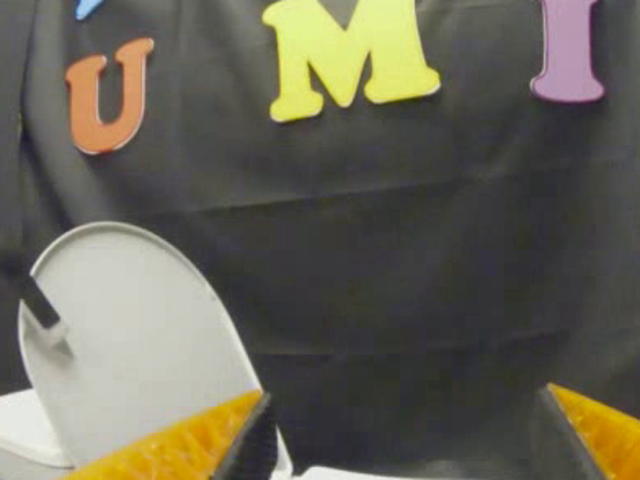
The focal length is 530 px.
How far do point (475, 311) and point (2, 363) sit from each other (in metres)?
1.307

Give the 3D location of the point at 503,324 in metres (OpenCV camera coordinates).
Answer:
(0.382, 0.212, 1.059)

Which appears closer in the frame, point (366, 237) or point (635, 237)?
point (635, 237)

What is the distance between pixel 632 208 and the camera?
92.8 cm

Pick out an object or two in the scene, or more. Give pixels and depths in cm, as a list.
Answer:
- tank (18, 431): 48.9 cm

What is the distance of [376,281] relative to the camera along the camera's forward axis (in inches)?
45.04

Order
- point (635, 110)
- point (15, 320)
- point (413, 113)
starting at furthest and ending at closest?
point (15, 320), point (413, 113), point (635, 110)

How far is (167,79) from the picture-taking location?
1.301m

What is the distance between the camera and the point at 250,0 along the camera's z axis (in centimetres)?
119.2

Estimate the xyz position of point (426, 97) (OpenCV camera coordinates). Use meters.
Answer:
(0.220, -0.344, 1.055)

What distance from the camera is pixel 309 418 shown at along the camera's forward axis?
4.119 ft

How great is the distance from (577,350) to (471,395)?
0.865 feet

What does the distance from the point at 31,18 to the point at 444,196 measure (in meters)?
1.426

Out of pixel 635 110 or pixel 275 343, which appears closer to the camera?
pixel 635 110

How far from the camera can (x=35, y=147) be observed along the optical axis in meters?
1.407

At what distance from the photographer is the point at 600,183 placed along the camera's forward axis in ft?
3.119

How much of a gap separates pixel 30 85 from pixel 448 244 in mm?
1343

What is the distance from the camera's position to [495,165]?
40.33 inches
